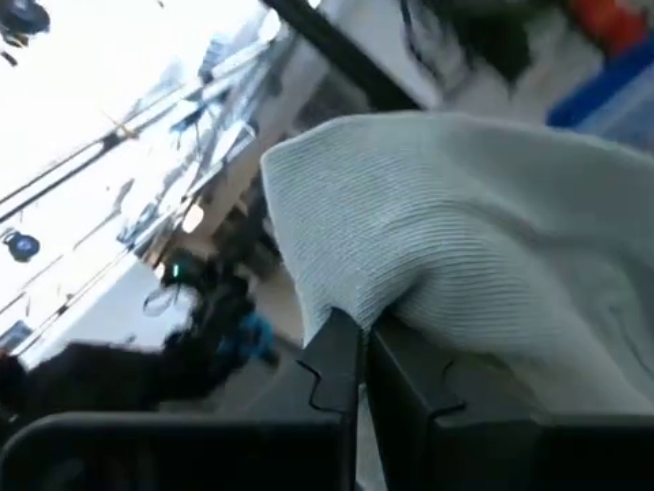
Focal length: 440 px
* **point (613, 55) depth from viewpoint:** 228.2 cm.
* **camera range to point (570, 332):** 10.2 cm.
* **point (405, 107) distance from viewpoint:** 61.4 cm.
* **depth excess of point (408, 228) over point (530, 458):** 5.9 cm.
